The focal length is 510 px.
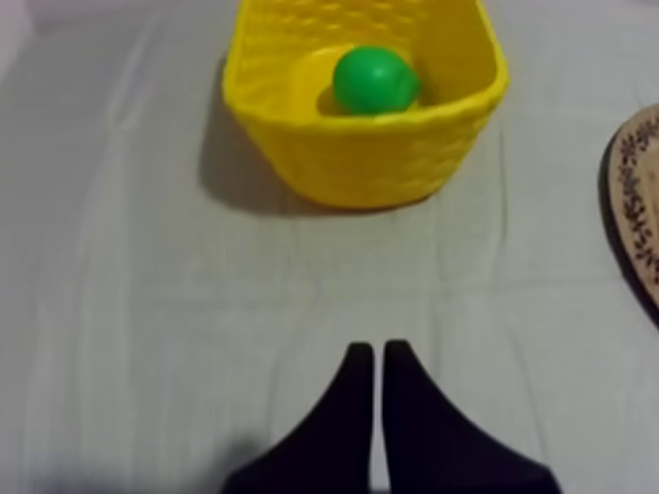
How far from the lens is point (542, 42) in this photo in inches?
20.04

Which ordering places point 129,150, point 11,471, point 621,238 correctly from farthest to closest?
point 129,150
point 621,238
point 11,471

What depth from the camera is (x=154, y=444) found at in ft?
1.01

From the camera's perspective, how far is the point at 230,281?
37.2 centimetres

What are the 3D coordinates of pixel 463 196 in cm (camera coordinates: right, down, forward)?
(10.8, -4.1, 40.2)

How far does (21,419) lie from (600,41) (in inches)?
27.59

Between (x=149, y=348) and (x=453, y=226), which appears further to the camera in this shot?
(x=453, y=226)

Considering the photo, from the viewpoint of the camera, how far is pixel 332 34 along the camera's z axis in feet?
1.57

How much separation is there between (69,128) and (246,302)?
0.969 feet

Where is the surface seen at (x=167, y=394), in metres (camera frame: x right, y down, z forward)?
(-0.112, 0.101, 0.327)

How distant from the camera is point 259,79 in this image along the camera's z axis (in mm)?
406

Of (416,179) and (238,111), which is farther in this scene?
(416,179)

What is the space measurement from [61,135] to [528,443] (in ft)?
1.67

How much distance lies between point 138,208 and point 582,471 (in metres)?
0.40

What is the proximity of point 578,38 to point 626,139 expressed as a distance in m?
0.18

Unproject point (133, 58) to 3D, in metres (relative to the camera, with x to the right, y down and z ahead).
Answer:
(-0.229, -0.216, 0.529)

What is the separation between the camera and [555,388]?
312 millimetres

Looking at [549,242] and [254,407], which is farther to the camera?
[549,242]

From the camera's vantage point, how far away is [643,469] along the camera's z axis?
27.2 cm

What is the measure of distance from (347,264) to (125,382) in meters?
0.18

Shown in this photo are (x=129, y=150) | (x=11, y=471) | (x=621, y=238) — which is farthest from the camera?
(x=129, y=150)

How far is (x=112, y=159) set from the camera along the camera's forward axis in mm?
447

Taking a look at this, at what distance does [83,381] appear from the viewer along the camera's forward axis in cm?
33.4
